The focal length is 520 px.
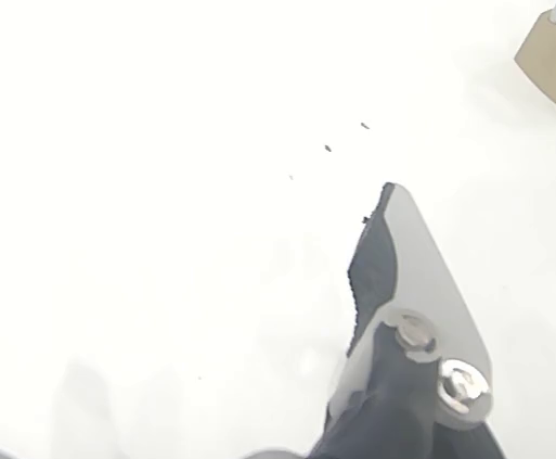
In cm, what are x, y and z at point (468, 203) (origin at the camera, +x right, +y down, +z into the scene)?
(8.5, -1.3, 26.6)

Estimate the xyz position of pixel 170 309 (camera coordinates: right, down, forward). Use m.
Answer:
(-0.048, 0.037, 0.237)

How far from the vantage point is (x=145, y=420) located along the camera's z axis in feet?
0.711

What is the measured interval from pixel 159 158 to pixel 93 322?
0.092 meters

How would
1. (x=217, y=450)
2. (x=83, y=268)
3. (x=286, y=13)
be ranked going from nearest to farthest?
(x=217, y=450)
(x=83, y=268)
(x=286, y=13)

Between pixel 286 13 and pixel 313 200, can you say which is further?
pixel 286 13

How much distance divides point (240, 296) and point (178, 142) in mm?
90

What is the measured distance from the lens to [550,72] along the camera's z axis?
0.936ft

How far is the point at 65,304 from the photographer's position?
0.234 m

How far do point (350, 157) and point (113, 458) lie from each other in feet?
0.576

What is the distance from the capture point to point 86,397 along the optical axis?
0.715 feet

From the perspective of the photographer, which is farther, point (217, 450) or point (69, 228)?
point (69, 228)

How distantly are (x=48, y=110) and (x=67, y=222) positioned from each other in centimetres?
7.9

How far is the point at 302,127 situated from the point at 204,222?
7.4 cm

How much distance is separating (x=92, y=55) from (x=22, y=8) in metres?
0.079

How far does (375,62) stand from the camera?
0.300 meters

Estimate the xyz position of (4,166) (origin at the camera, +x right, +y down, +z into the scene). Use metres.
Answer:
(-0.150, -0.033, 0.264)

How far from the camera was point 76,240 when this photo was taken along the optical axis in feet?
0.814

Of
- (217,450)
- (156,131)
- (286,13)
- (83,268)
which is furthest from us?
(286,13)

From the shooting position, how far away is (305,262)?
0.249m

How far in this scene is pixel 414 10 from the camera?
317mm

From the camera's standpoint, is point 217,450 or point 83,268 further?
point 83,268

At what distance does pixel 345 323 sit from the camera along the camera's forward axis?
0.782ft
